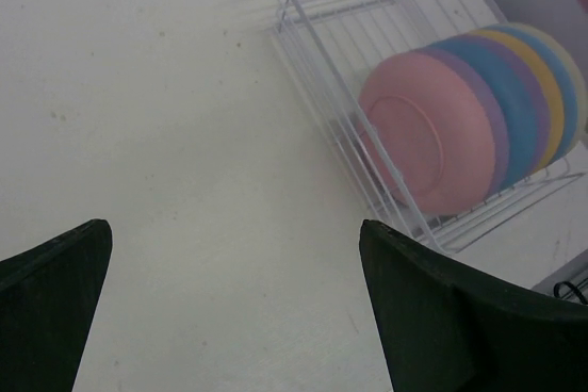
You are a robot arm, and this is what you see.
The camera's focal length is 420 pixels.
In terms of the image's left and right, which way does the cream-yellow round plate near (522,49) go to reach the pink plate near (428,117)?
Left.

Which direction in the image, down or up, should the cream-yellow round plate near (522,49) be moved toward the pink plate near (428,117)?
Down.

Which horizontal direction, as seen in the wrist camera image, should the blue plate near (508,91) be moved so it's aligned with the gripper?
Left.

